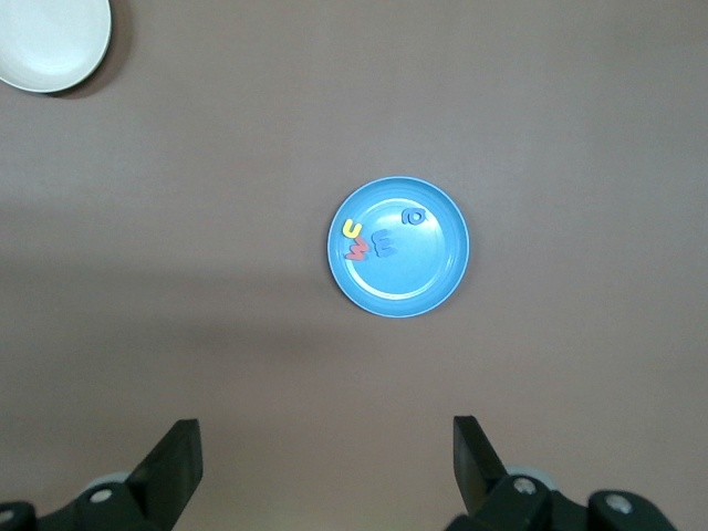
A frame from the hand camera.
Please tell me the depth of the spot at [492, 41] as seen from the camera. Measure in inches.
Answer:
~23.2 inches
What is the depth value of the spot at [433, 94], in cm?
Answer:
~59.8 centimetres
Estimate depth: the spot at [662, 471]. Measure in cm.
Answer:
~65.4 centimetres
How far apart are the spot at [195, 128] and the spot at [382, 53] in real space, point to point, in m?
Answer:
~0.284 metres
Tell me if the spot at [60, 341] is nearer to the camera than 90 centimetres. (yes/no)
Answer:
Yes
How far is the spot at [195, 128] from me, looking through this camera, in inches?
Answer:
~23.8 inches
